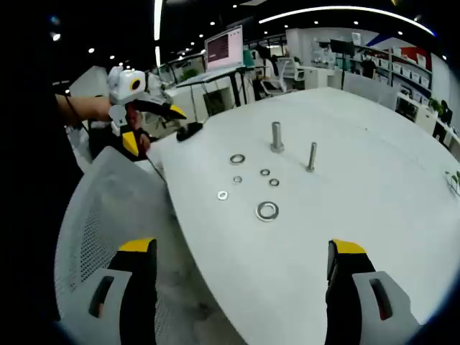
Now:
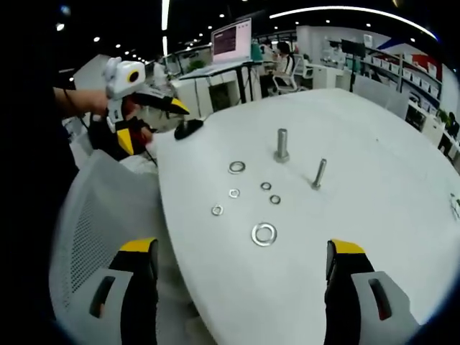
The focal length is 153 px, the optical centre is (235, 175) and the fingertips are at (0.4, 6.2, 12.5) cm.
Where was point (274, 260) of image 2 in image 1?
[275, 242]
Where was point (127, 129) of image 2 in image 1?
[132, 132]
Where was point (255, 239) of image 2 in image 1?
[259, 215]
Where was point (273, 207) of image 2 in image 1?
[273, 189]
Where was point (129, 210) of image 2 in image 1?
[136, 209]
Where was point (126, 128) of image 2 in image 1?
[130, 131]
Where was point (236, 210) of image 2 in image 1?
[239, 194]
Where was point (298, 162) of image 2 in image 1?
[293, 150]
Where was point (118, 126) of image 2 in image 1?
[123, 129]
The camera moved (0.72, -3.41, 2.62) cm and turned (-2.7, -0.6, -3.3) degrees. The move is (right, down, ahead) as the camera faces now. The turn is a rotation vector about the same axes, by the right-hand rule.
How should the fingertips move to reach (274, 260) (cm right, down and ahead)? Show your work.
Match in image 1: (275, 242)
Lens distortion: too large to triangulate
Depth by eye ≈ 17.0 cm
Right of the camera ≈ 5.0 cm
Down from the camera ≈ 10.9 cm
From the fingertips = (right, down, depth) - fingertips = (5.0, 10.9, 17.0) - (0.4, 6.2, 12.5) = (4.6, 4.7, 4.5) cm
Between the fingers? no
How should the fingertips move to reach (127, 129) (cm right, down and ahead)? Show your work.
Match in image 1: (132, 132)
Lens distortion: too large to triangulate
Depth by eye ≈ 19.9 cm
Right of the camera ≈ -17.9 cm
Down from the camera ≈ -7.7 cm
From the fingertips = (right, down, depth) - fingertips = (-17.9, -7.7, 19.9) - (0.4, 6.2, 12.5) = (-18.3, -13.9, 7.4) cm
Between the fingers? no
